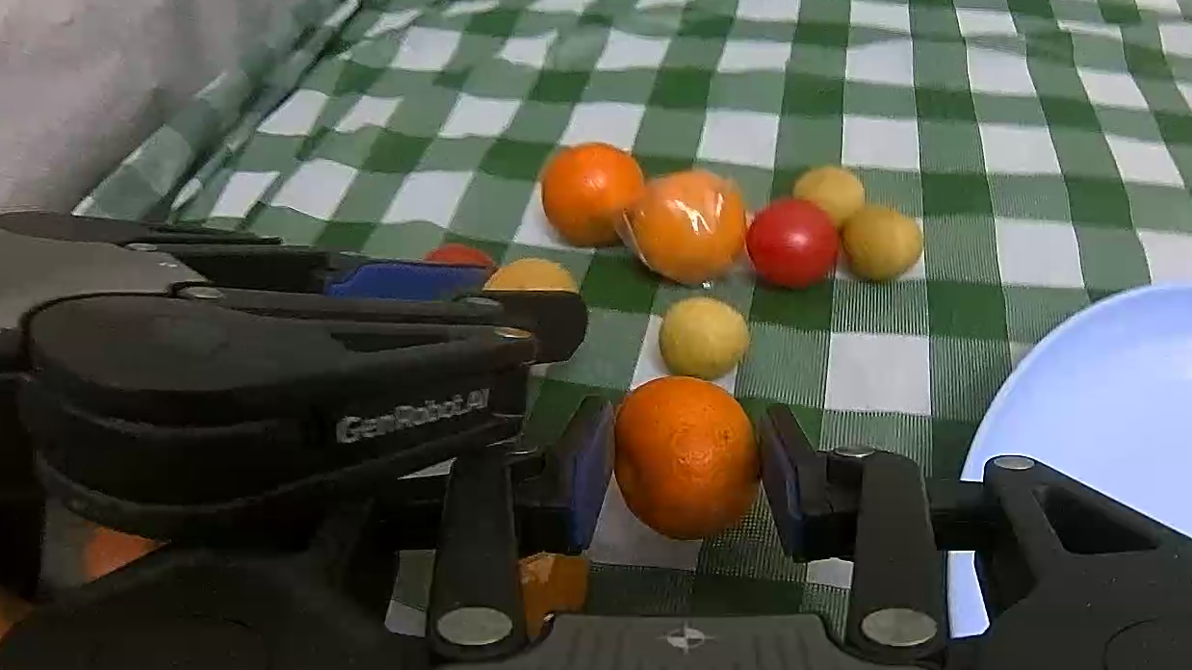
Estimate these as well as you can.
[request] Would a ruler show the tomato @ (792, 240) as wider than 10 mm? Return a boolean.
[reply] true
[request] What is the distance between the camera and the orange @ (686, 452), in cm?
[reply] 12.8 cm
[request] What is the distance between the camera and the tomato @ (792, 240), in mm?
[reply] 242 mm
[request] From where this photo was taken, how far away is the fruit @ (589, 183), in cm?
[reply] 25.2 cm
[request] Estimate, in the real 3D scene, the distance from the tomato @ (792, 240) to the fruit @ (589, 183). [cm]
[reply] 7.3 cm
